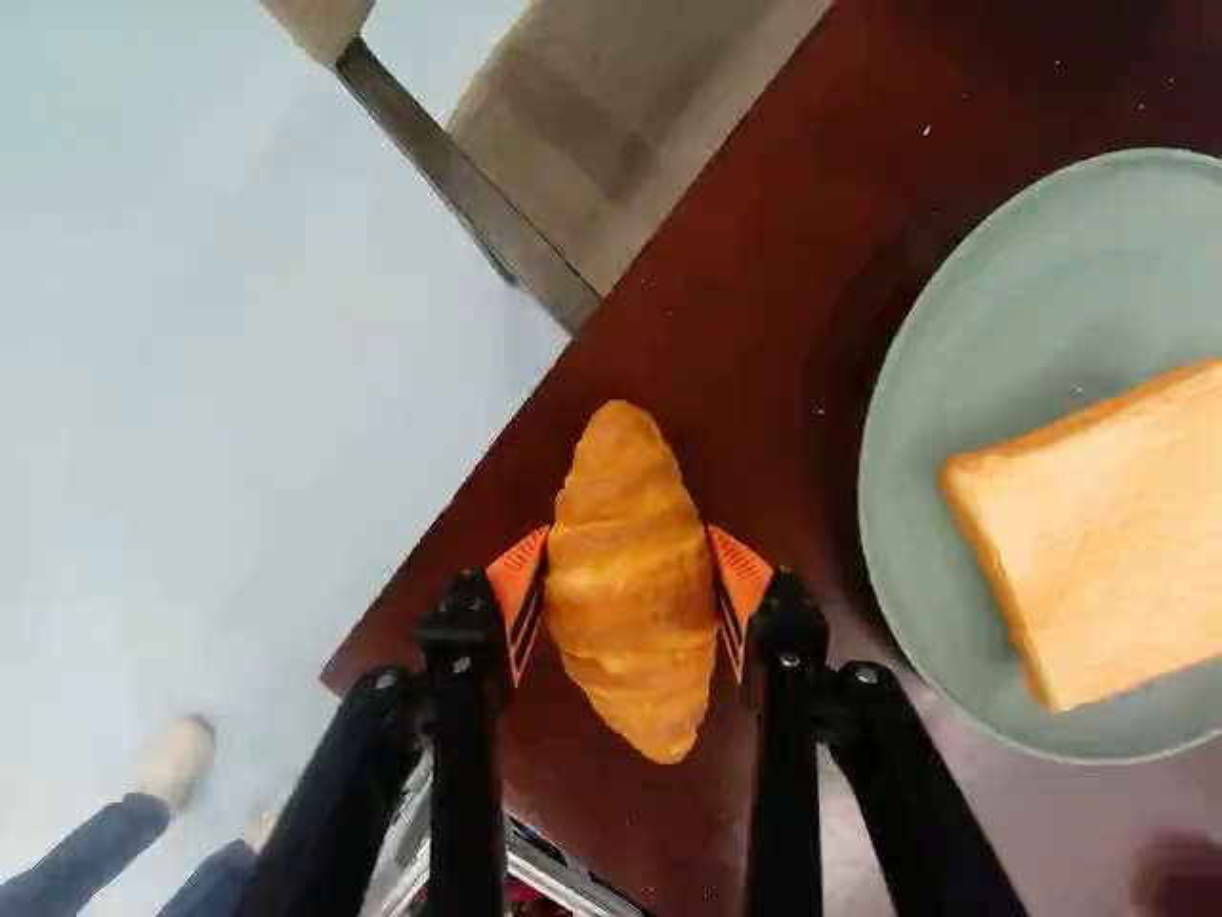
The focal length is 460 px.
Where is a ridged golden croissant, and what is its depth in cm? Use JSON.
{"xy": [631, 564], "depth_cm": 15.4}
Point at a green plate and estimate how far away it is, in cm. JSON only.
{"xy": [1083, 291], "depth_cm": 18.4}
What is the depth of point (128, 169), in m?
0.84
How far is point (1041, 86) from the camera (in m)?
0.18
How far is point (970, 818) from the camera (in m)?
0.09
